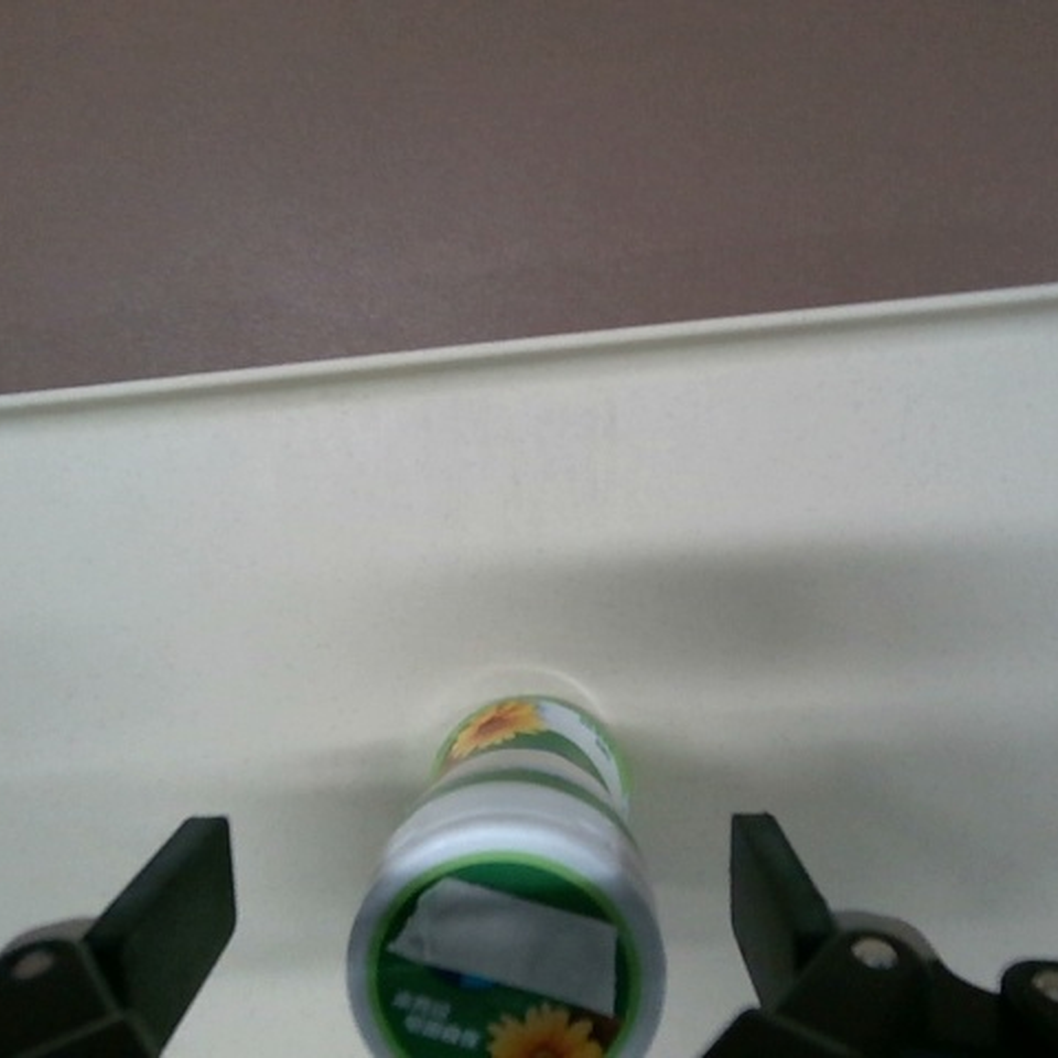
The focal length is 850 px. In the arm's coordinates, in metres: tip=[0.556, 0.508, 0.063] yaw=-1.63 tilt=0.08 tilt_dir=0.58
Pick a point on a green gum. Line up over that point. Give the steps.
Green gum: at (512, 913)
Spot straight below the gripper: (485, 821)
Offset right in the image ≈ 0.006 m
Offset up in the image ≈ -0.009 m
Image right, in the arm's axes = (cos(yaw), sin(yaw)) = (cos(-1.63), sin(-1.63)) = (-0.059, -0.998)
Image up, in the arm's axes = (-sin(yaw), cos(yaw)) = (0.998, -0.059)
Move = offset right × image right + offset up × image up = 0.006 × (-0.059, -0.998) + (-0.009) × (0.998, -0.059) = (-0.009, -0.005) m
Goal = tip + move = (0.556, 0.508) + (-0.009, -0.005) = (0.547, 0.503) m
Distance to move = √((-0.009)² + (-0.005)²) = 0.010 m
Lined up to begin with (within 0.02 m)? 0.010 < 0.02, so yes
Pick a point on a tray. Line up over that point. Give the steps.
Tray: at (157, 574)
Spot straight below the gripper: (485, 821)
Offset right in the image ≈ -0.095 m
Offset up in the image ≈ 0.039 m
Image right, in the arm's axes = (cos(yaw), sin(yaw)) = (cos(-1.63), sin(-1.63)) = (-0.059, -0.998)
Image up, in the arm's axes = (-sin(yaw), cos(yaw)) = (0.998, -0.059)
Move = offset right × image right + offset up × image up = -0.095 × (-0.059, -0.998) + 0.039 × (0.998, -0.059) = (0.045, 0.093) m
Goal = tip + move = (0.556, 0.508) + (0.045, 0.093) = (0.601, 0.601) m
Distance to move = √(0.045² + 0.093²) = 0.103 m
Lined up to begin with (within 0.02 m)? 0.103 ≥ 0.02, so no
